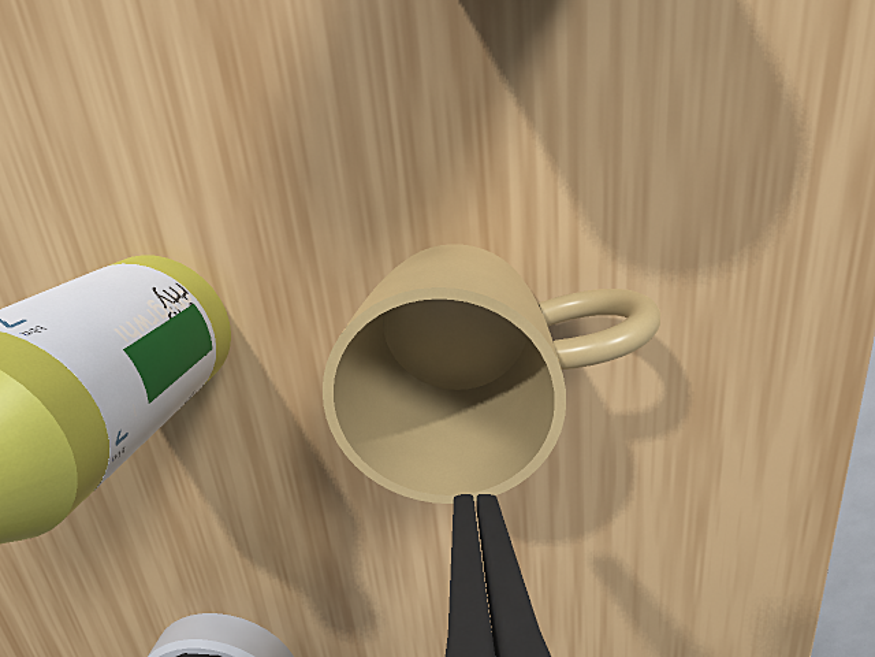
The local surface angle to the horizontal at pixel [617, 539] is 0 deg.
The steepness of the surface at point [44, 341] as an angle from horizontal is 90 deg.
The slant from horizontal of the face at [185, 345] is 90 deg.
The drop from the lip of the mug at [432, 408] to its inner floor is 7.0 centimeters.
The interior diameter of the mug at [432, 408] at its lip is 7.0 centimeters.
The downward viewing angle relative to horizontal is 68 deg.
